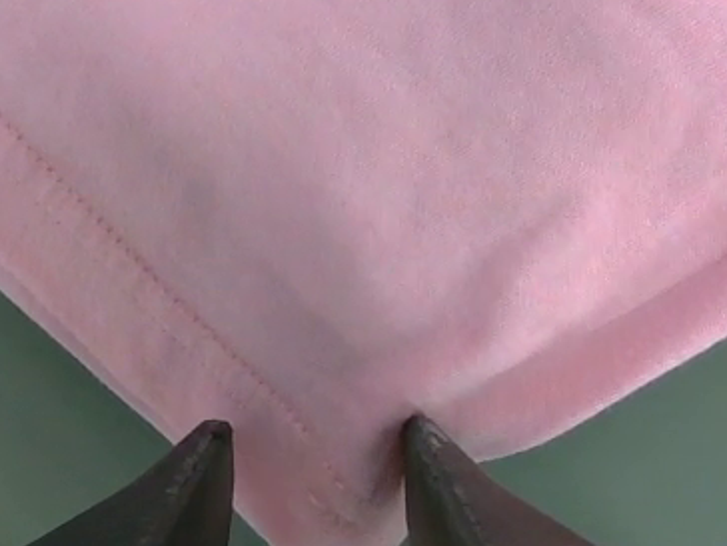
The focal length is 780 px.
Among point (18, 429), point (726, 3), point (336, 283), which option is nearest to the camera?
point (726, 3)

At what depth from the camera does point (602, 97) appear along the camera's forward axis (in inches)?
4.85

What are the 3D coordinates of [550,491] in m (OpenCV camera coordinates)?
(0.036, 0.043, 0.152)

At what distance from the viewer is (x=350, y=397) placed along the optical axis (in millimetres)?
147

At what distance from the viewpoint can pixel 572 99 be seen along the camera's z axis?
12.4 centimetres

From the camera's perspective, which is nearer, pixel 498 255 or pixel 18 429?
pixel 498 255

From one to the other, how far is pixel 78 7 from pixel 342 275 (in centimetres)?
6.2

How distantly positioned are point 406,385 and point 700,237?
5.5 centimetres

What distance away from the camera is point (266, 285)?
0.142 metres

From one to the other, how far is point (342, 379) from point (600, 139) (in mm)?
61

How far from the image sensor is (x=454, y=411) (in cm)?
14.5

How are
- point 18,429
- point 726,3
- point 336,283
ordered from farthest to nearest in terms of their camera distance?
point 18,429 → point 336,283 → point 726,3

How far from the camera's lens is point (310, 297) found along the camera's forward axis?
0.141 m

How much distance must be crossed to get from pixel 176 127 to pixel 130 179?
1.3 cm

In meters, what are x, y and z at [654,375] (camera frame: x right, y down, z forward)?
(0.050, 0.018, 0.137)

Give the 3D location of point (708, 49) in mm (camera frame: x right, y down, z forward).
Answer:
(50, -32, 119)

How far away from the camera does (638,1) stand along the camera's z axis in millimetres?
118

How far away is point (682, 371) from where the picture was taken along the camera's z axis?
0.456 ft

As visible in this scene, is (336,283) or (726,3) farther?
(336,283)

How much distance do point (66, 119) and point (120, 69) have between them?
1.4 centimetres

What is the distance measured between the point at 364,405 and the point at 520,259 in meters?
0.040

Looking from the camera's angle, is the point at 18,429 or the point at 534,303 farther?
the point at 18,429

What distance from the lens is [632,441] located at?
0.477 feet
